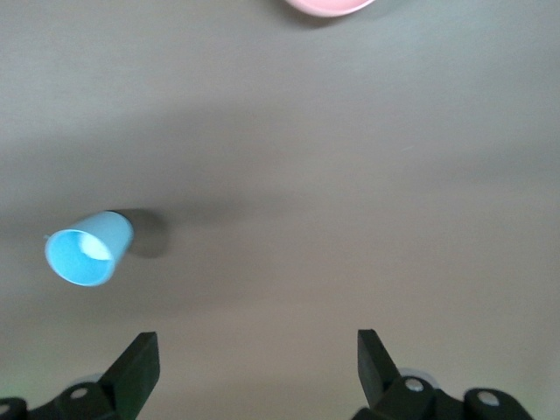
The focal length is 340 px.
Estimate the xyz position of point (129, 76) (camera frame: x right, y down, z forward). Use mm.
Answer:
(-180, -158, 395)

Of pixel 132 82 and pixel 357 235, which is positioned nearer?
pixel 132 82

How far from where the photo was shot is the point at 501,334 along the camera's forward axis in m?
0.533

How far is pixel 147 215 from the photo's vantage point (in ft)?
1.522

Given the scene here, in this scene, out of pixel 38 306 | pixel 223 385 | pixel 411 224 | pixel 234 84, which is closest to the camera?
pixel 234 84

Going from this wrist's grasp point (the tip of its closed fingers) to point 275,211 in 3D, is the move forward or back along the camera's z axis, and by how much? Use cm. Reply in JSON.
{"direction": "forward", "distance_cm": 29.4}

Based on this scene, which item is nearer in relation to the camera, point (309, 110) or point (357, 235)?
point (309, 110)

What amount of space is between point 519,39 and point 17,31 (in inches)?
22.00

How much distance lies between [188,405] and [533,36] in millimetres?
746

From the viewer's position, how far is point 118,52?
0.385m

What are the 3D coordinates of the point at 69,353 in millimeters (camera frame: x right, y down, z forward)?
(-357, 238, 563)

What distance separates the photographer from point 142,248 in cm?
48.4

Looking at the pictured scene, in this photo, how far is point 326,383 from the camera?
58.3 centimetres

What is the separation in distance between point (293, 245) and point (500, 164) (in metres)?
0.286

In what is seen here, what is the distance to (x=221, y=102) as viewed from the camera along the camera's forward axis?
404 mm

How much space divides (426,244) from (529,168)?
0.158 meters

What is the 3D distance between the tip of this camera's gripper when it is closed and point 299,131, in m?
0.299

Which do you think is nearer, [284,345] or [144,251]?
[144,251]

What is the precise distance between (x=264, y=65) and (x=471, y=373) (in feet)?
1.921

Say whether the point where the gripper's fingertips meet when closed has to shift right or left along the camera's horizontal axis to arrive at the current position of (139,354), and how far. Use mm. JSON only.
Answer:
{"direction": "left", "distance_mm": 44}

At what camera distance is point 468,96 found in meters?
0.395

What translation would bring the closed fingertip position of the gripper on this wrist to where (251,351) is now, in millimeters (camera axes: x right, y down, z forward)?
(-40, 171, 394)

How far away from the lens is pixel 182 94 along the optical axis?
40.2 centimetres

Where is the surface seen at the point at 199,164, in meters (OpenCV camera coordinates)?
(-0.105, -0.061, 0.434)

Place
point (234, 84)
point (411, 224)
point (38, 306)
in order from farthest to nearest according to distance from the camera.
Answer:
point (38, 306) → point (411, 224) → point (234, 84)

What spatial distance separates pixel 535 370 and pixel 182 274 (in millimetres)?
600

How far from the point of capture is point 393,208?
45.2 cm
